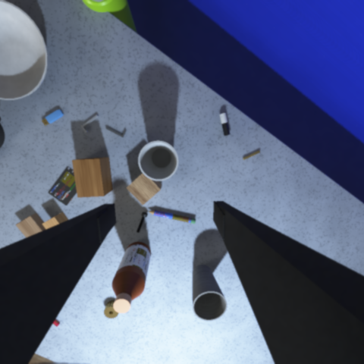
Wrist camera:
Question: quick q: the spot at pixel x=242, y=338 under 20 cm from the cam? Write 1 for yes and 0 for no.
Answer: 0

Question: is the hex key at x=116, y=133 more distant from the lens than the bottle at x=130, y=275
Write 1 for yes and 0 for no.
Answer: 1

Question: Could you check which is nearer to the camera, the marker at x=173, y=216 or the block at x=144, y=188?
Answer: The block is closer.

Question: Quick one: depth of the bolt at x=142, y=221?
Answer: About 44.7 cm from the camera.

